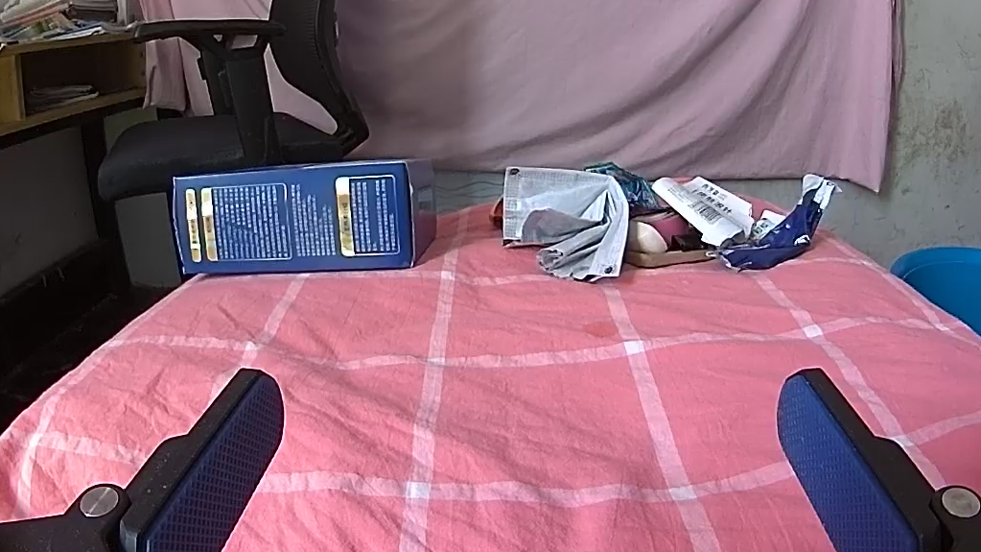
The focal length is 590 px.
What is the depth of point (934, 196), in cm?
139.0
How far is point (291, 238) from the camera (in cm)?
40.6
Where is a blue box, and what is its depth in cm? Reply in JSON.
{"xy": [353, 214], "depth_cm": 40.5}
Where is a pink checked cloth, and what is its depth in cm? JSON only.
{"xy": [528, 514], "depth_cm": 20.2}
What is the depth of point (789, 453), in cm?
10.3
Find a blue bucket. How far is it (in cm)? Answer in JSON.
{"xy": [970, 284], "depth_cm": 55.3}
